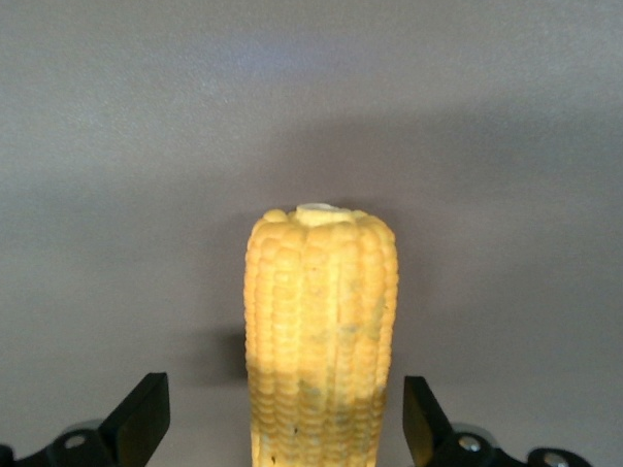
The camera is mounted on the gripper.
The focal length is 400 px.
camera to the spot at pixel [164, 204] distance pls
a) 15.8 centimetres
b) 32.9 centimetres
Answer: a
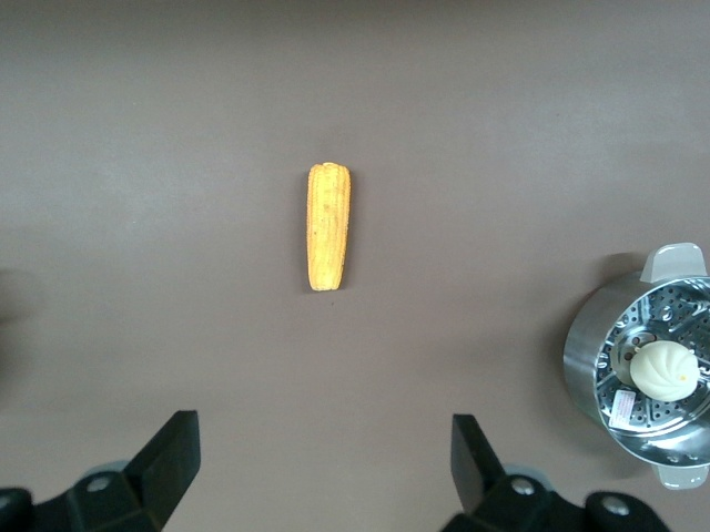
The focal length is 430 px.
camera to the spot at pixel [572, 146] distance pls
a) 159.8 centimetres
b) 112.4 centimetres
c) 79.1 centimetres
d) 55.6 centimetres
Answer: d
